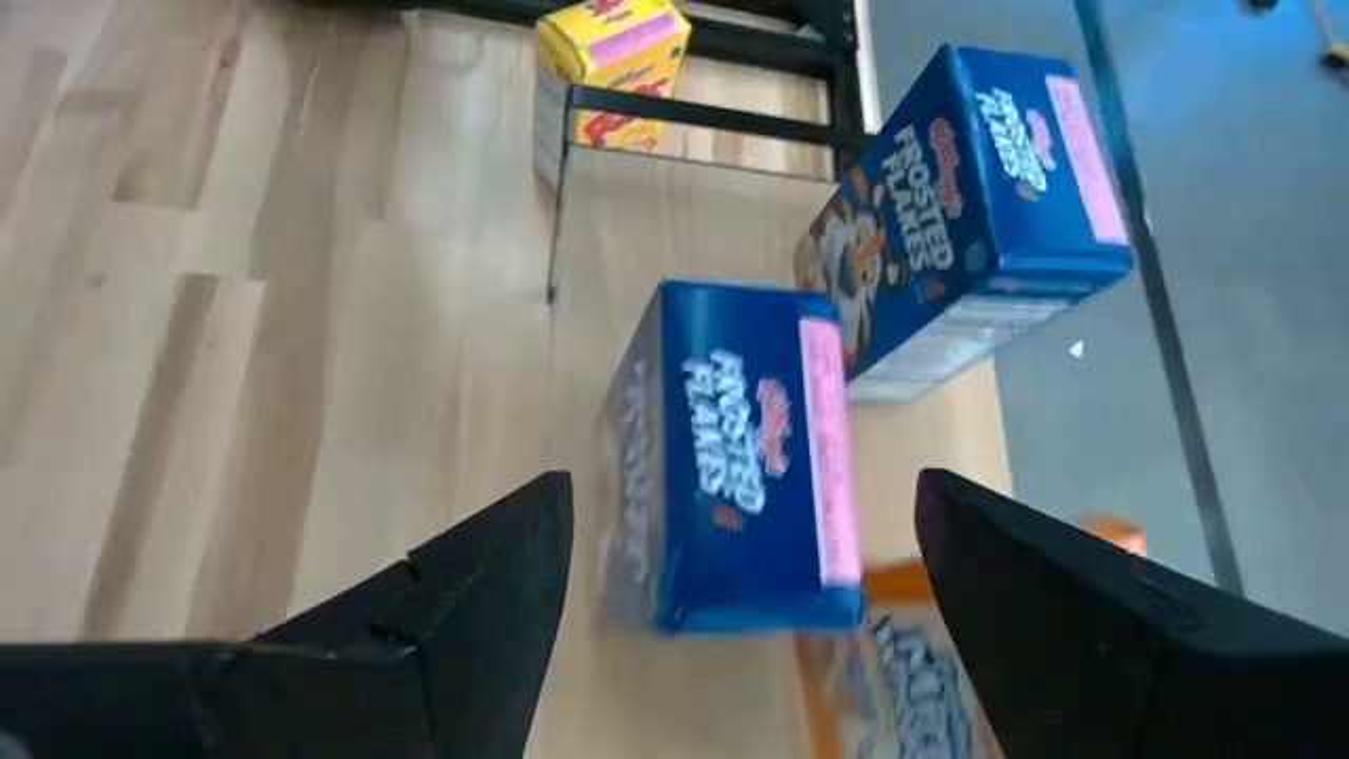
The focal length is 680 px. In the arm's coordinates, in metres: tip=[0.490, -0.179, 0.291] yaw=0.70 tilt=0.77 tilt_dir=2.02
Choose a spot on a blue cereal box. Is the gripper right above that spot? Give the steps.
Blue cereal box: at (726, 456)
Spot straight below the gripper: (719, 521)
Error right in the image ≈ 0.001 m
Error up in the image ≈ 0.012 m
Image right, in the arm's axes = (cos(yaw), sin(yaw)) = (cos(0.70), sin(0.70)) = (0.765, 0.644)
Image up, in the arm's axes = (-sin(yaw), cos(yaw)) = (-0.644, 0.765)
Move = error right × image right + error up × image up = 0.001 × (0.765, 0.644) + 0.012 × (-0.644, 0.765) = (-0.007, 0.010) m
New position = tip + move = (0.490, -0.179) + (-0.007, 0.010) = (0.483, -0.169) m
Distance to move = √((-0.007)² + 0.010²) = 0.012 m
Lined up (within 0.02 m)? 0.012 < 0.02, so yes
